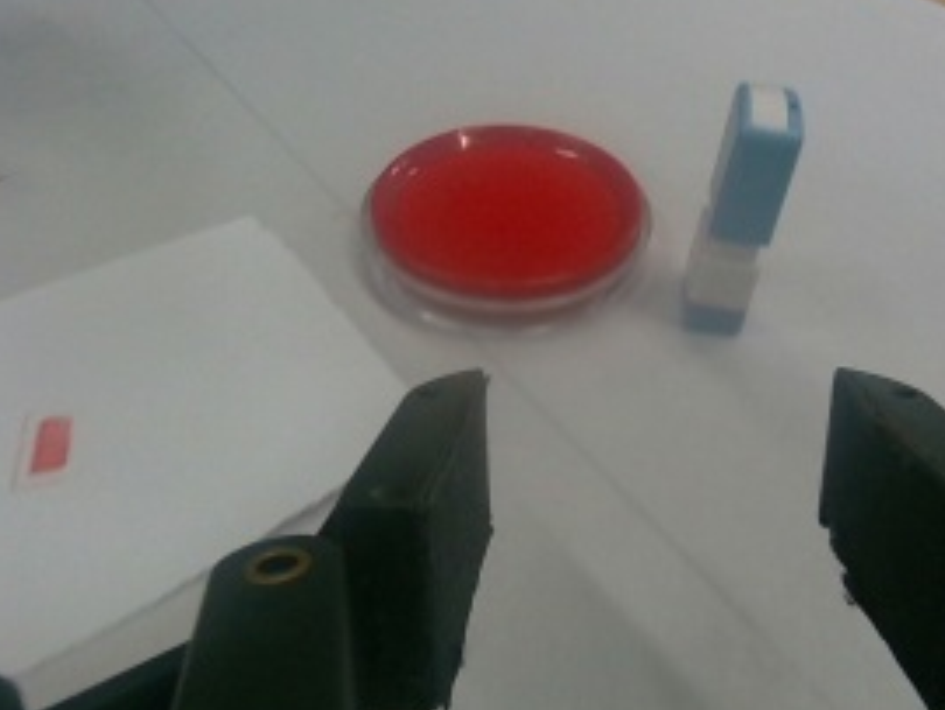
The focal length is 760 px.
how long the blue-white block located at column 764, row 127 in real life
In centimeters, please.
Approx. 3.5 cm
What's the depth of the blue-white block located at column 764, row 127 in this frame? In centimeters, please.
Approx. 16.1 cm
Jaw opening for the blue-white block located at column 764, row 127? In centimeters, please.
Approx. 1.6 cm
